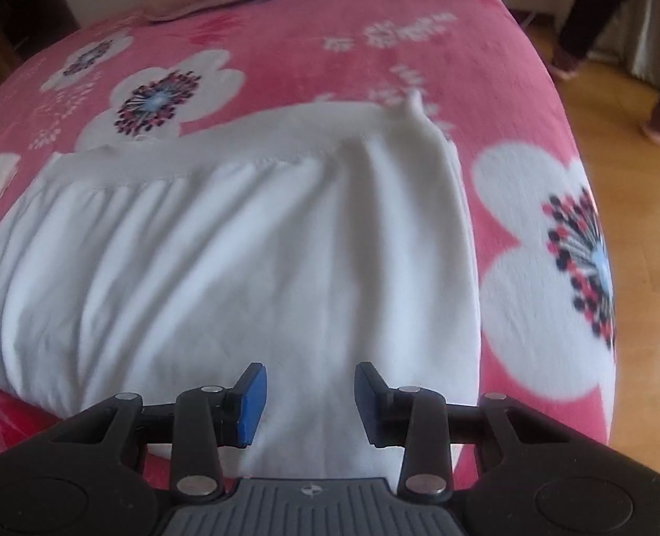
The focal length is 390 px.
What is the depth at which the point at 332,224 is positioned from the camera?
24.6 cm

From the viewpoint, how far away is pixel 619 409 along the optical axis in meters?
0.563

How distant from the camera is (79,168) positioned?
358 mm

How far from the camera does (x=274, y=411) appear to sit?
18.6 cm

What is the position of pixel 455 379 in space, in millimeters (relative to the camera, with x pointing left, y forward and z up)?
(-63, 184, -55)

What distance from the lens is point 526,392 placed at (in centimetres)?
19.5

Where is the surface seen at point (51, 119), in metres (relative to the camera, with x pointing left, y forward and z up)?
(0.446, 0.483, 0.245)

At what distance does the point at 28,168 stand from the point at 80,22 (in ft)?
5.638

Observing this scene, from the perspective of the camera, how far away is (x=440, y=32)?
37.9 cm

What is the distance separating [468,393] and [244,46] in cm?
48.5

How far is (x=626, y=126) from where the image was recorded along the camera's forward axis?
0.904 meters

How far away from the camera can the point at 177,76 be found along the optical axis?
17.61 inches

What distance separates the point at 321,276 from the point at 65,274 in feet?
0.782

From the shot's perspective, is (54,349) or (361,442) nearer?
(361,442)

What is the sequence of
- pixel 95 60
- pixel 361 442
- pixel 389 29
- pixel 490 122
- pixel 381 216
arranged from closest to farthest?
pixel 361 442 < pixel 381 216 < pixel 490 122 < pixel 389 29 < pixel 95 60

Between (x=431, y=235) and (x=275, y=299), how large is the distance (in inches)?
3.80

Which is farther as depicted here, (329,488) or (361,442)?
(361,442)

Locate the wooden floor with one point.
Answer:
[657,234]
